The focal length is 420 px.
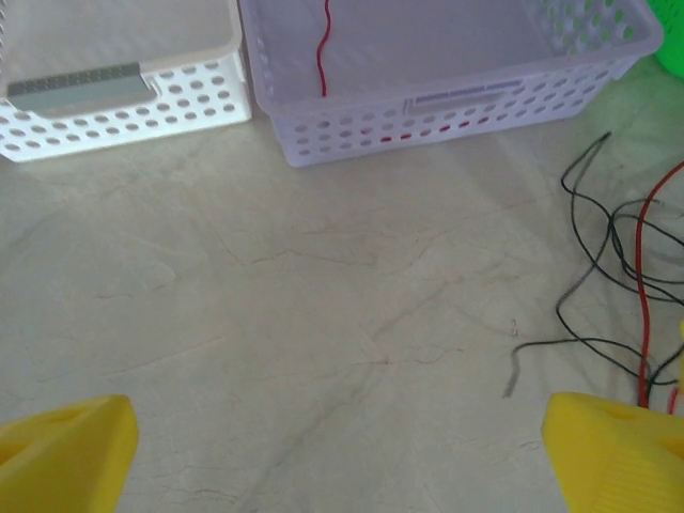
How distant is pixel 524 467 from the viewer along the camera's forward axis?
25.5 centimetres

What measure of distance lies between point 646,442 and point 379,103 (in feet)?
0.712

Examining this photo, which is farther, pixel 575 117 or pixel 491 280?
pixel 575 117

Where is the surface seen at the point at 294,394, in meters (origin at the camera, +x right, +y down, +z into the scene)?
(-0.027, 0.088, 0.270)

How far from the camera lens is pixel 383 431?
0.263 meters

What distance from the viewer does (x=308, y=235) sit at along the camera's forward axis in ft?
1.003

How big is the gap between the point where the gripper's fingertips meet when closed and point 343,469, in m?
0.189

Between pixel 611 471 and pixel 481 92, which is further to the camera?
pixel 481 92

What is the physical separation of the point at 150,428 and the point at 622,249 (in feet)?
1.134

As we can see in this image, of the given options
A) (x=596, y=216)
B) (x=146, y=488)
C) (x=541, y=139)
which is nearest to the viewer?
(x=146, y=488)

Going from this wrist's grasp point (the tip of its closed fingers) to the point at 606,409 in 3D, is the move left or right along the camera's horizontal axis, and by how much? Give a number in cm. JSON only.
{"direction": "right", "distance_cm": 5.1}

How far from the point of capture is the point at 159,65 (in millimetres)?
255

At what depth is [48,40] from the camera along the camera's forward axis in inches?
14.34

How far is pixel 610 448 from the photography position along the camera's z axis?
73 millimetres

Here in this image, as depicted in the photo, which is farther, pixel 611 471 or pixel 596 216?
pixel 596 216

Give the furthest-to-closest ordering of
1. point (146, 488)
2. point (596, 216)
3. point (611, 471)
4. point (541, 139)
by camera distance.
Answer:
point (541, 139)
point (596, 216)
point (146, 488)
point (611, 471)

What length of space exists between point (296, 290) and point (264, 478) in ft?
0.393

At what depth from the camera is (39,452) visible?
6.7 cm

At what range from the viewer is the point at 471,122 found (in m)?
0.305

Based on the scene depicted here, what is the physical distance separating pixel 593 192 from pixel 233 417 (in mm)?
304

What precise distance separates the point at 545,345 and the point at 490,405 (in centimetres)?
5.6

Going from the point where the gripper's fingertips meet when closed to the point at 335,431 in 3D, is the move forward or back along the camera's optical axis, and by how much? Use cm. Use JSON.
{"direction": "forward", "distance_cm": 17.0}

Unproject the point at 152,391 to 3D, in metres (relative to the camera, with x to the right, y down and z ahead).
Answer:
(-0.120, 0.087, 0.272)

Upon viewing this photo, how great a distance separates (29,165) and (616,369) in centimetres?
45.3

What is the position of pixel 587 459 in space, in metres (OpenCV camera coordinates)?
(0.048, 0.038, 0.079)

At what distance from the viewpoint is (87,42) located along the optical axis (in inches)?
14.29

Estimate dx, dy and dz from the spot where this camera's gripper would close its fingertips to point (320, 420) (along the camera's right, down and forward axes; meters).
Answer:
(-0.011, 0.068, 0.173)
